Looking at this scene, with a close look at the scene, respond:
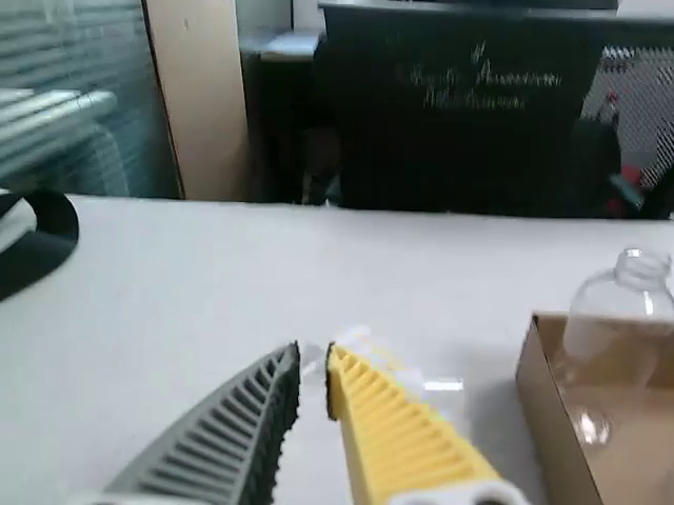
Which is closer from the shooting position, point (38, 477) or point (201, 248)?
point (38, 477)

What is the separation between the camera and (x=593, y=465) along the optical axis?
247mm

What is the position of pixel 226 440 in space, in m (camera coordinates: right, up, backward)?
(-0.021, -0.035, -0.090)

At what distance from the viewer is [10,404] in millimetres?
304

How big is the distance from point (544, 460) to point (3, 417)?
31.9 centimetres

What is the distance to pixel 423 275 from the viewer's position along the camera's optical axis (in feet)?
1.35

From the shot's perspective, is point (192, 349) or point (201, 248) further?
point (201, 248)

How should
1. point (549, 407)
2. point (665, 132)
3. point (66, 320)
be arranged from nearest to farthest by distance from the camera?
point (549, 407), point (66, 320), point (665, 132)

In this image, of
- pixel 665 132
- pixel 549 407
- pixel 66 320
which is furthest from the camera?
pixel 665 132

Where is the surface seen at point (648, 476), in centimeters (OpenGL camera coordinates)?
(15.6, -11.0, -23.7)

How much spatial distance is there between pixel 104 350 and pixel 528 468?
0.28 m

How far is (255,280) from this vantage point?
411mm

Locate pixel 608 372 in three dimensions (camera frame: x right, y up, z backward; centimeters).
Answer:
(14.7, -6.2, -25.9)

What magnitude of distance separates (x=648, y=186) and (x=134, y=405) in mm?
709

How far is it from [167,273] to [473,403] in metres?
0.28

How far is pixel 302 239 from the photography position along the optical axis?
47.5 cm

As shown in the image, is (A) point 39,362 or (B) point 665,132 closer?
(A) point 39,362

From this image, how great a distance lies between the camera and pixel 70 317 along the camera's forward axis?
15.02 inches

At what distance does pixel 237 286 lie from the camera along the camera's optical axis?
40.3cm

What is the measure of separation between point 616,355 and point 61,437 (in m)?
0.31

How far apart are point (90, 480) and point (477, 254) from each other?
1.141 ft

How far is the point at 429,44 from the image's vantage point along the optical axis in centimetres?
59.0

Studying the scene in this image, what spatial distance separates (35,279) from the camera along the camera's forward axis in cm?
43.2
